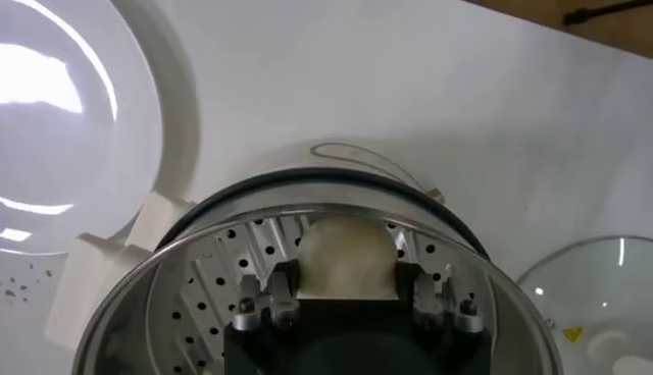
Q: camera-to-spot at 619,164 minus camera-to-perforated floor located at 219,290? (in millimetres) Tell me briefly.
A: Just about 130 millimeters.
Q: What distance is the spot at 133,260 from the camera at? (in millimetres) Tell me briefly.
A: Roughly 196 millimeters.
Q: Any idea how far the perforated floor located at 219,290 is from the spot at 545,162? (in millimetres) Tell me briefly.
A: About 374 millimeters.
